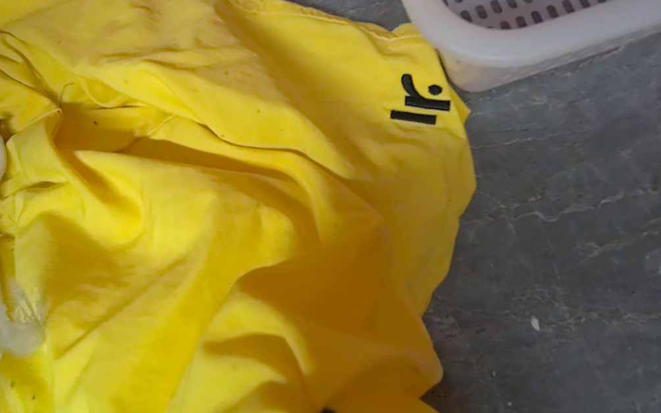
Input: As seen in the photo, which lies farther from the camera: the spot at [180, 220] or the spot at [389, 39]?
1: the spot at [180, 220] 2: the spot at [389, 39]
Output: 2
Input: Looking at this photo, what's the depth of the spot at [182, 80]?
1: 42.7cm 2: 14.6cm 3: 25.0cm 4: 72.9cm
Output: 3
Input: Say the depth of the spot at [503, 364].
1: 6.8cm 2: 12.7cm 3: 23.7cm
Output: 3
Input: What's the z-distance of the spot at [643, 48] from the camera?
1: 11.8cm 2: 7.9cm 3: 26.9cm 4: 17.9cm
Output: 3
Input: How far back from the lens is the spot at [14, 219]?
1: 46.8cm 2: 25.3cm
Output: 2
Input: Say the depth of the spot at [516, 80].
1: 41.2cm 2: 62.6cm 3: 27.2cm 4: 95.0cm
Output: 3
